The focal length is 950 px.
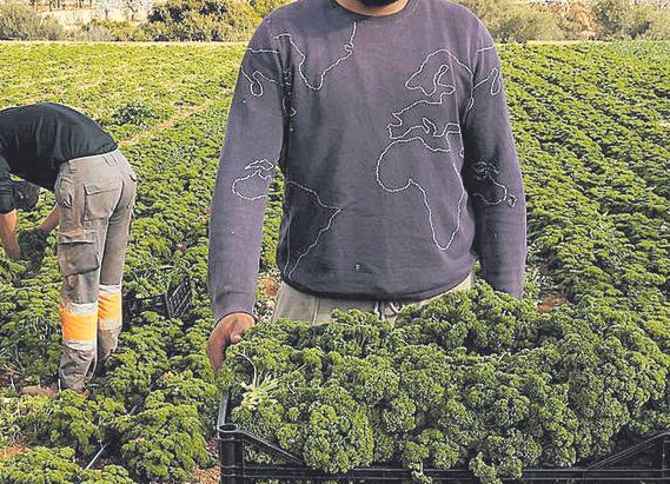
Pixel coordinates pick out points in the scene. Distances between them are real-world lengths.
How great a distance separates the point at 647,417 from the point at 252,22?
1836 inches

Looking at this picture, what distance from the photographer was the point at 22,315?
561 cm

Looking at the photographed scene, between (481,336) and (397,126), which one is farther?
(397,126)

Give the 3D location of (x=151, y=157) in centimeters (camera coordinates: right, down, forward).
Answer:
(-219, -101, 1110)

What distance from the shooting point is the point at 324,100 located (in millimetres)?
2270

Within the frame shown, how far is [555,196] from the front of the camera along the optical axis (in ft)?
32.1

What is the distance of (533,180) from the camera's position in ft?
34.6

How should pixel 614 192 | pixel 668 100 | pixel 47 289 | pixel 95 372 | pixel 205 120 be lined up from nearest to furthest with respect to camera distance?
pixel 95 372 < pixel 47 289 < pixel 614 192 < pixel 205 120 < pixel 668 100

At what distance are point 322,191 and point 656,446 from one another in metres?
0.95

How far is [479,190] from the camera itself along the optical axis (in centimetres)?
244

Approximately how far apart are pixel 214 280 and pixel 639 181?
921cm

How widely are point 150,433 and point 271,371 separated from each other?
2.76 m

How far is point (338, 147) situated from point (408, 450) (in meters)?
0.85

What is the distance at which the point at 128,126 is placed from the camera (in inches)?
565

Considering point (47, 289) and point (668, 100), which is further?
point (668, 100)

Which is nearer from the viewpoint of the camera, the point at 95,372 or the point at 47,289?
the point at 95,372

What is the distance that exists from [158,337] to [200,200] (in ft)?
11.2

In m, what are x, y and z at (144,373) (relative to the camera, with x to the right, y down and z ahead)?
(-1.02, 0.70, 4.99)

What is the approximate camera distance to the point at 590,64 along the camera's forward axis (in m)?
24.5

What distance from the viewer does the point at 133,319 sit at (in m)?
5.98

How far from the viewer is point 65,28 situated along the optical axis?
4369 centimetres

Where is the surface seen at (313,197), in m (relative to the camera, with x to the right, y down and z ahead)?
(-0.05, -0.11, 2.33)

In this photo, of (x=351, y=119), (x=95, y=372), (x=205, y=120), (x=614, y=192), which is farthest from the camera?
(x=205, y=120)
